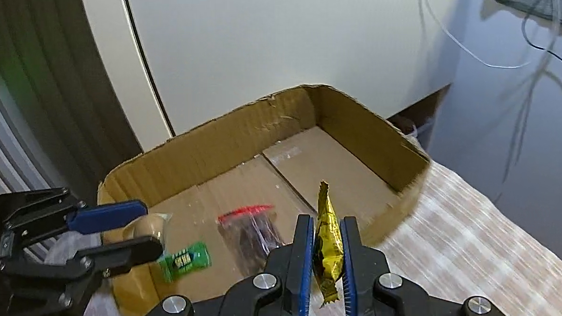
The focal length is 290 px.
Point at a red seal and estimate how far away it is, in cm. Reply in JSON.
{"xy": [247, 211], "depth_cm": 23.7}
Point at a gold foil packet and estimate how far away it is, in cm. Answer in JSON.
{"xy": [328, 240], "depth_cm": 10.0}
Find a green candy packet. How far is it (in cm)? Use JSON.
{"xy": [186, 260], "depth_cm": 21.4}
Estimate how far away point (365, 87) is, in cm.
48.0
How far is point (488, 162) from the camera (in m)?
0.670
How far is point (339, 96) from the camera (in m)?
0.298
